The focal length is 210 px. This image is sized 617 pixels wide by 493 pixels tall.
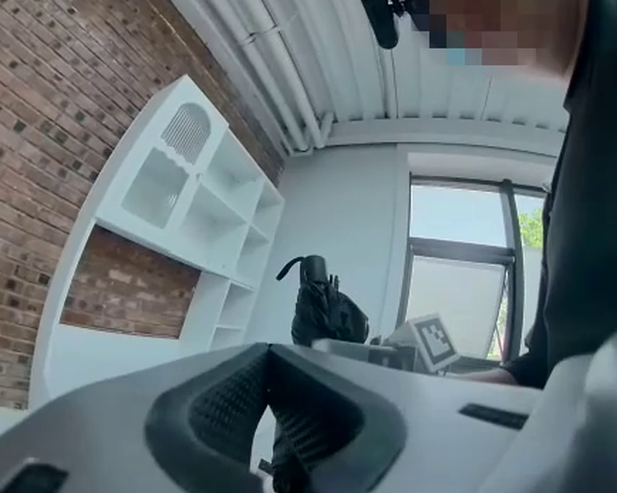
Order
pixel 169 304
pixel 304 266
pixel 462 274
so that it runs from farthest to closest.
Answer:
pixel 462 274 > pixel 169 304 > pixel 304 266

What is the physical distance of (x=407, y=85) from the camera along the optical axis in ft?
5.002

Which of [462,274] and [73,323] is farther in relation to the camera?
[462,274]

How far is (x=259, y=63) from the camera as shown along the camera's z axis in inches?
43.53

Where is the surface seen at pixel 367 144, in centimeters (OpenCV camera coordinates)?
(58.5, -96.8, 195.2)

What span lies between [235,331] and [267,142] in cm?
161.1

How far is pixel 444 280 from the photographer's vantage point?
1.648m

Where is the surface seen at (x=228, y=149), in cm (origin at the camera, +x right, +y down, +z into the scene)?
(-42.2, -53.1, 104.7)

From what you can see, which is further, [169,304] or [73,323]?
[169,304]

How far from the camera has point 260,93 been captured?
1378mm

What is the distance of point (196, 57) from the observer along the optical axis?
95.7 centimetres

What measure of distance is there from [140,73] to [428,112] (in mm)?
2195

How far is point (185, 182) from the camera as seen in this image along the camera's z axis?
2.374 ft

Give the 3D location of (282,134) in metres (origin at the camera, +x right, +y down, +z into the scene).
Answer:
(-0.209, -1.002, 1.771)

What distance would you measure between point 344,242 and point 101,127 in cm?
162.1

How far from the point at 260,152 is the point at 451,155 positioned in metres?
1.671

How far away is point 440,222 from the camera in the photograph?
71.37 inches

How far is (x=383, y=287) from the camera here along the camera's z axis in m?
1.442

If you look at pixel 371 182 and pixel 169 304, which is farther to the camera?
pixel 371 182

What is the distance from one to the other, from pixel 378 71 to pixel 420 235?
1.398m

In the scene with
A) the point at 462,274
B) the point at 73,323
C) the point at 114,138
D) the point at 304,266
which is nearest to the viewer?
the point at 304,266

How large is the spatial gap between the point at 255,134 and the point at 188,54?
808 mm

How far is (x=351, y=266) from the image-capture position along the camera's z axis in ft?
5.089
